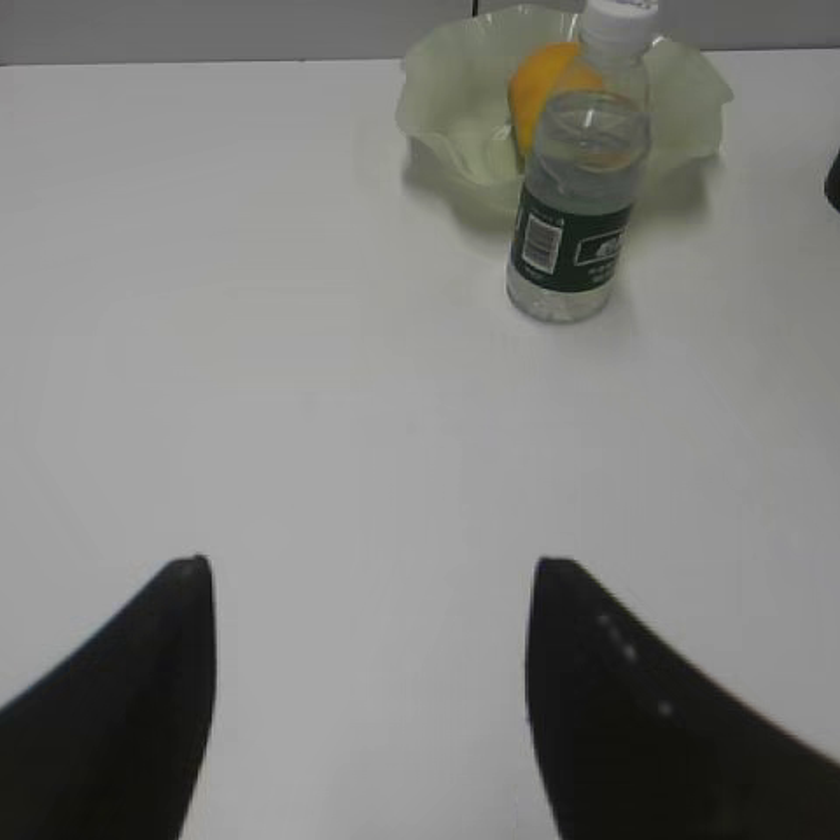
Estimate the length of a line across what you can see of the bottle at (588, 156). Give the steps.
Real size ≈ 5.4 cm
Edges: (534, 142), (643, 172)
Size in pixels = √((643 - 534)² + (172 - 142)²) = 113 px
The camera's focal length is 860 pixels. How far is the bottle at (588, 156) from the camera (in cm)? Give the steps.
Depth = focal length · real size / size in pixels = 860 · 5.4 / 113 = 41.1 cm
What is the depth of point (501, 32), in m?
0.607
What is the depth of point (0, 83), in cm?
66.9
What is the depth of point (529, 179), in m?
0.441
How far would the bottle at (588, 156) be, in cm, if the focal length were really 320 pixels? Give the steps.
Depth = focal length · real size / size in pixels = 320 · 5.4 / 113 = 15.3 cm
